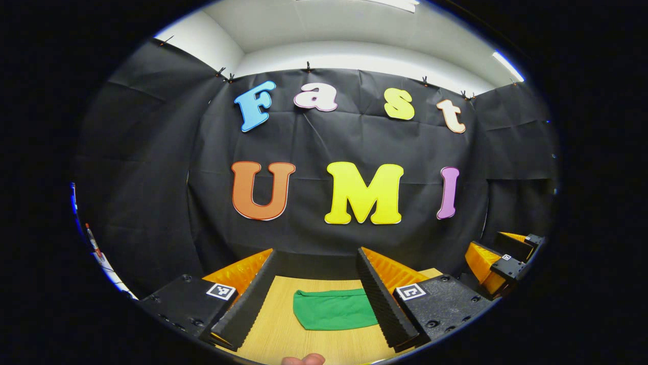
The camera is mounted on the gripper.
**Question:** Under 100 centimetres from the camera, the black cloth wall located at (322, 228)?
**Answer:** yep

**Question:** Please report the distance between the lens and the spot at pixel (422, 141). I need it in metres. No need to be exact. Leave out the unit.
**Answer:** 0.68

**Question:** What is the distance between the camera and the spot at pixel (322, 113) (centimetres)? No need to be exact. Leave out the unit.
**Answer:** 69

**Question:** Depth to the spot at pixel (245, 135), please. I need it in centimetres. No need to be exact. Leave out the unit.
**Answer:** 70

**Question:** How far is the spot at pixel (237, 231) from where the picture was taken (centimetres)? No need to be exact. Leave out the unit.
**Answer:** 65

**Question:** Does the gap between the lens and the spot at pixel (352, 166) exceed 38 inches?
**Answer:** nope

